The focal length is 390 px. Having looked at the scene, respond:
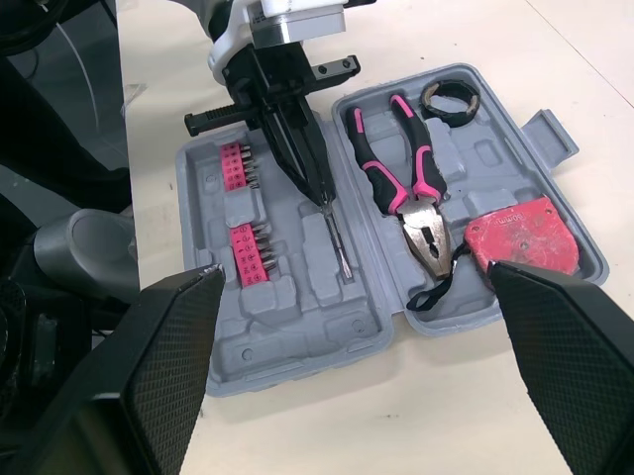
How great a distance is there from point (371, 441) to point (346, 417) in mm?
19

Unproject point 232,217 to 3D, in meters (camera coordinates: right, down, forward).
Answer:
(-0.060, -0.014, 0.276)

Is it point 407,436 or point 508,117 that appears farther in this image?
point 508,117

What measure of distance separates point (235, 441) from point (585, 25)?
44.6 centimetres

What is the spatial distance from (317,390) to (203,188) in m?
0.174

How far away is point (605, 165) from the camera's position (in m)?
0.274

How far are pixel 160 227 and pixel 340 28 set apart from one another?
197mm

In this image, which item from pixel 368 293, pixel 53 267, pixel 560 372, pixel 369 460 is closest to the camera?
pixel 560 372

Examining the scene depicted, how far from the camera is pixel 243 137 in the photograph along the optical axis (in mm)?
312

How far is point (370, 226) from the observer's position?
0.258m

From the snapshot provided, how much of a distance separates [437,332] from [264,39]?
0.609ft

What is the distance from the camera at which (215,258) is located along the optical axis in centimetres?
27.3

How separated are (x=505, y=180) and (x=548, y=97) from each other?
106 millimetres

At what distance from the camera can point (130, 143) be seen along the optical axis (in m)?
0.353

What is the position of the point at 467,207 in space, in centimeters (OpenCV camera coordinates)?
(10.1, -2.0, 26.0)

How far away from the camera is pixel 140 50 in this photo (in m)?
0.422

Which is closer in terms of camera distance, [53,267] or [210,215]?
[210,215]

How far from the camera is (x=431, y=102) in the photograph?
0.311 meters

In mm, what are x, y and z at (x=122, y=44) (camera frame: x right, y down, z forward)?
(-219, -218, 434)

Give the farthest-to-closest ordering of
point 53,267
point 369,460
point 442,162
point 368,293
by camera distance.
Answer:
point 53,267 > point 442,162 > point 368,293 > point 369,460

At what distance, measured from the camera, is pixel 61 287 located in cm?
38.9

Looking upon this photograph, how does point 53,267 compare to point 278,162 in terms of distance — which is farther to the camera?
point 53,267

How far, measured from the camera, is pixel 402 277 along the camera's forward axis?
24.0cm
